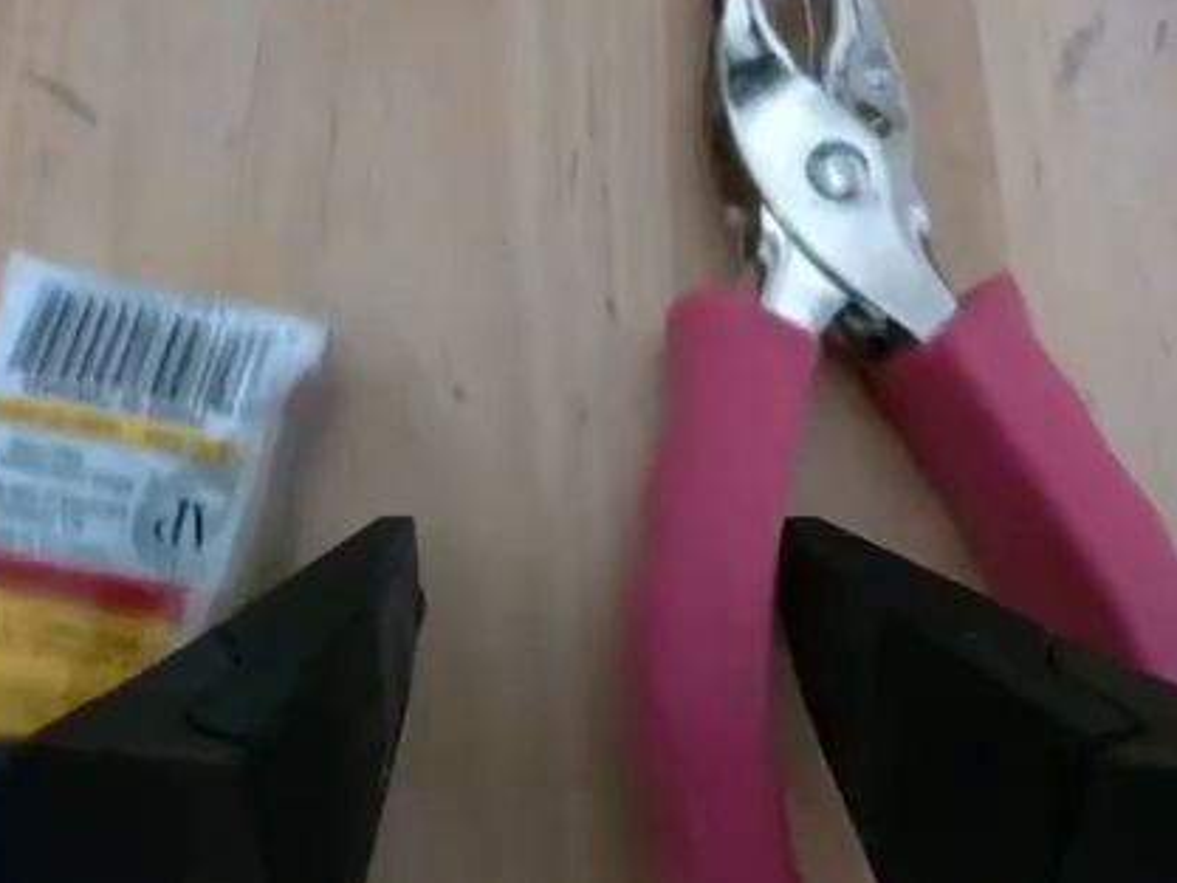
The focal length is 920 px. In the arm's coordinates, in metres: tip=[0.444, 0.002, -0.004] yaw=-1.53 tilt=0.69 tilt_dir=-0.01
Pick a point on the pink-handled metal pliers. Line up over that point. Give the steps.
Pink-handled metal pliers: pixel (729, 449)
Going straight down, the gripper lands at: (596, 555)
Offset right in the picture ≈ 0.011 m
Offset up in the picture ≈ 0.009 m
Picture right, in the arm's axes = (cos(yaw), sin(yaw)) = (cos(-1.53), sin(-1.53)) = (0.041, -0.999)
Picture up, in the arm's axes = (-sin(yaw), cos(yaw)) = (0.999, 0.041)
Move = offset right × picture right + offset up × picture up = 0.011 × (0.041, -0.999) + 0.009 × (0.999, 0.041) = (0.009, -0.011) m
New position = tip + move = (0.444, 0.002) + (0.009, -0.011) = (0.453, -0.009) m
Distance to move = √(0.009² + (-0.011)²) = 0.014 m
Lined up to begin with (within 0.02 m)? 0.014 < 0.02, so yes
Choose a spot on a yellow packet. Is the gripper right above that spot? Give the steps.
Yellow packet: pixel (94, 489)
Going straight down, the gripper lands at: (596, 555)
Offset right in the picture ≈ -0.049 m
Offset up in the picture ≈ 0.001 m
Picture right, in the arm's axes = (cos(yaw), sin(yaw)) = (cos(-1.53), sin(-1.53)) = (0.041, -0.999)
Picture up, in the arm's axes = (-sin(yaw), cos(yaw)) = (0.999, 0.041)
Move = offset right × picture right + offset up × picture up = -0.049 × (0.041, -0.999) + 0.001 × (0.999, 0.041) = (-0.001, 0.049) m
New position = tip + move = (0.444, 0.002) + (-0.001, 0.049) = (0.443, 0.051) m
Distance to move = √((-0.001)² + 0.049²) = 0.049 m
Lined up (within 0.02 m)? 0.049 ≥ 0.02, so no
